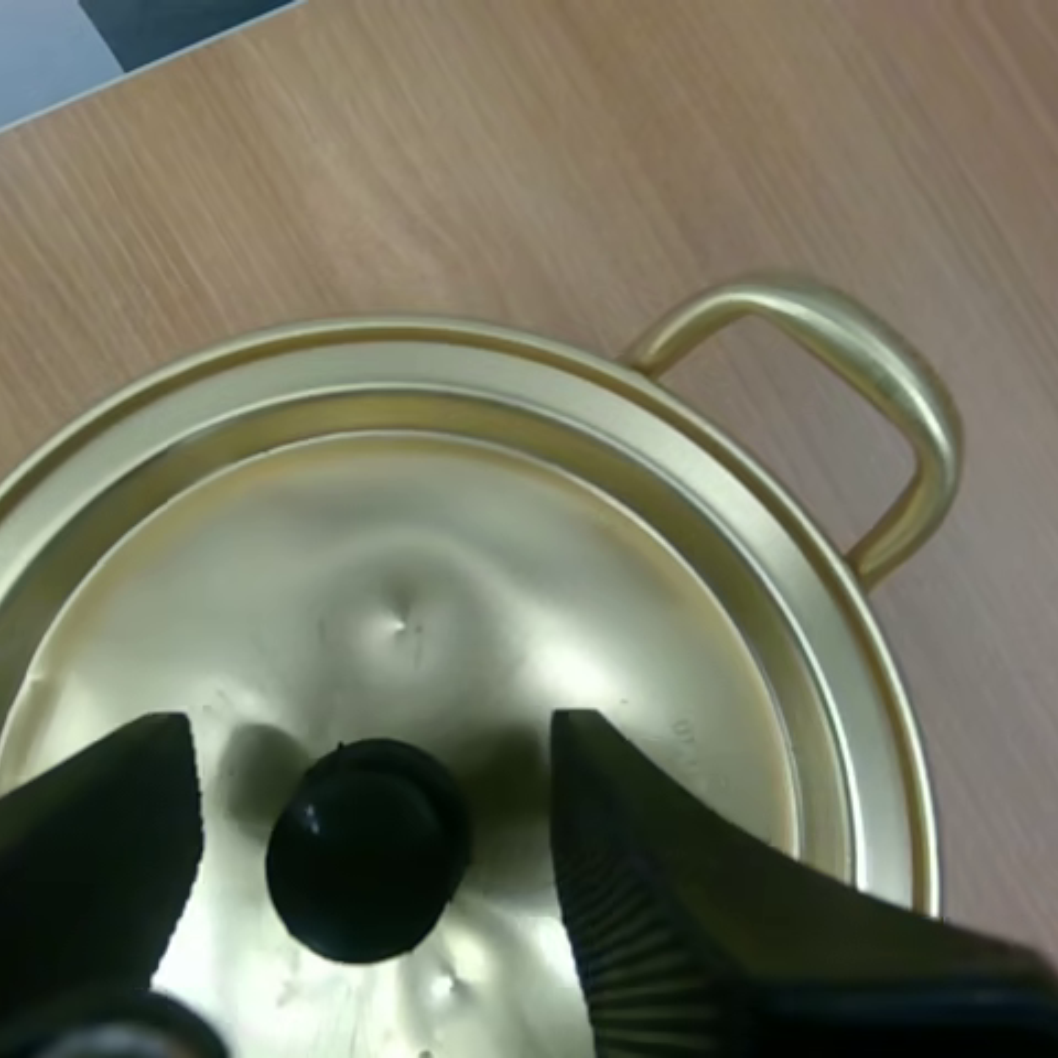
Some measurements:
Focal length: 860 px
Q1. Jaw opening for the small black knob seen at (369, 847)? (Unit: inches)
A1. 1.0 inches

Q2. Say how far the small black knob seen at (369, 847) is from the lid seen at (428, 534).
A. 2.0 inches B. 3.1 inches C. 4.8 inches
A2. A.

